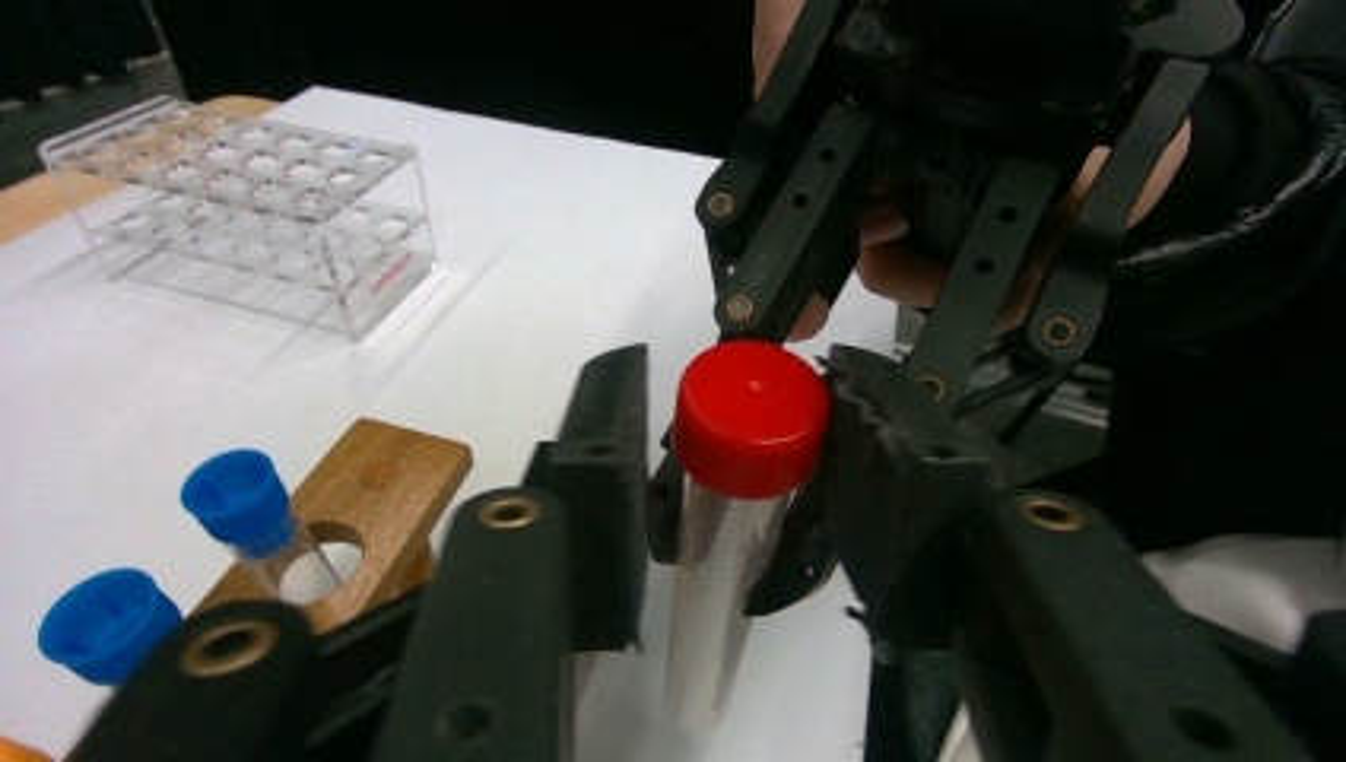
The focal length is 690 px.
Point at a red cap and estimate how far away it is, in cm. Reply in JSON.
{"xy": [753, 404], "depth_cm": 9.5}
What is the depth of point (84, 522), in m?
0.262
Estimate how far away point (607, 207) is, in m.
0.468
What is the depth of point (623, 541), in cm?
7.5
